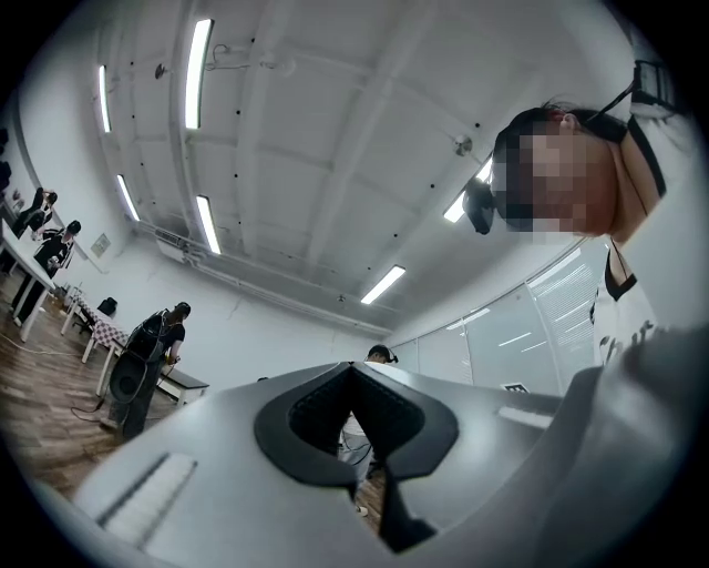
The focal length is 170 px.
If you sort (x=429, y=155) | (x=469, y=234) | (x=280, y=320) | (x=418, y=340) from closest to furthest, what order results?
(x=429, y=155) < (x=469, y=234) < (x=418, y=340) < (x=280, y=320)

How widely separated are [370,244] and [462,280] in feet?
6.246

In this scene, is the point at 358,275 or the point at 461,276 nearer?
the point at 461,276

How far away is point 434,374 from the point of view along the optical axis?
2.489 m

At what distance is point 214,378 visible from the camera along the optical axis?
2.513 metres

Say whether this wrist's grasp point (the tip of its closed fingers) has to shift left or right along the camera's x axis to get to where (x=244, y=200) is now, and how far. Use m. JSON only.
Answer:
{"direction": "left", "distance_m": 2.025}

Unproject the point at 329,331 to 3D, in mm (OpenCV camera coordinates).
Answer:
(-496, 1300, 4123)

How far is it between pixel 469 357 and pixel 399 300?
249.1cm

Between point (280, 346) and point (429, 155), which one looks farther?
point (280, 346)

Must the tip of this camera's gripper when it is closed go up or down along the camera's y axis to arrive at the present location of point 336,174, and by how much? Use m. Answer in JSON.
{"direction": "up", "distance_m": 1.698}

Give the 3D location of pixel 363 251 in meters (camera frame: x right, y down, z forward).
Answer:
(0.316, -0.616, 3.529)

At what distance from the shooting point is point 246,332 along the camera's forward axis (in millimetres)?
3295

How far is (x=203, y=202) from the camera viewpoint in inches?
72.18

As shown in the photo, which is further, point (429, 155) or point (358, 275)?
point (358, 275)

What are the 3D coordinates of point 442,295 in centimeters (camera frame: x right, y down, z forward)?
(186.2, 31.2, 306.9)

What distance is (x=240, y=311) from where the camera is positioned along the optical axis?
348.8 centimetres

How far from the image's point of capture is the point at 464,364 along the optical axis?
6.750 ft

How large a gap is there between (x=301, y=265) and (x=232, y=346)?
2506 mm

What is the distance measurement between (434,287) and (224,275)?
458.9 cm

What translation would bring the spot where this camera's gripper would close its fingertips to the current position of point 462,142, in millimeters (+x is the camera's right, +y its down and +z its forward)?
(992, -1267, 944)

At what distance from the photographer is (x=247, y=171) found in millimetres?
2301

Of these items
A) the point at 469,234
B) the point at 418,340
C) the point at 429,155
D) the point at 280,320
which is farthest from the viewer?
the point at 280,320

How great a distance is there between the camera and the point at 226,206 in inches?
111.55

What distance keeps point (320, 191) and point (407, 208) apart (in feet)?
4.884

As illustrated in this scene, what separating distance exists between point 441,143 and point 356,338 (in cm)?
440.3

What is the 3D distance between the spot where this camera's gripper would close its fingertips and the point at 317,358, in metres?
3.981

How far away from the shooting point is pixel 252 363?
300.2cm
